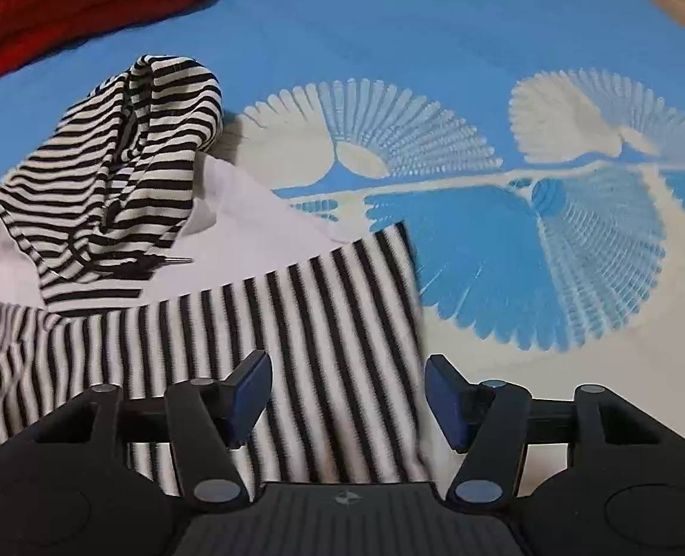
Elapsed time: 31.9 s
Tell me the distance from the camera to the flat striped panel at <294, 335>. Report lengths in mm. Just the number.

296

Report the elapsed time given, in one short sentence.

The elapsed time is 31.9 s.

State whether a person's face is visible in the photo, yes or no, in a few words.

No, no face visible.

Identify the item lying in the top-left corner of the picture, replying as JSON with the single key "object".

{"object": "red cloth"}

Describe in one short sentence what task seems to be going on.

The gripper seems to be handling or folding a garment laid on a patterned sheet.

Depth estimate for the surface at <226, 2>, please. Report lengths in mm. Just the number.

600

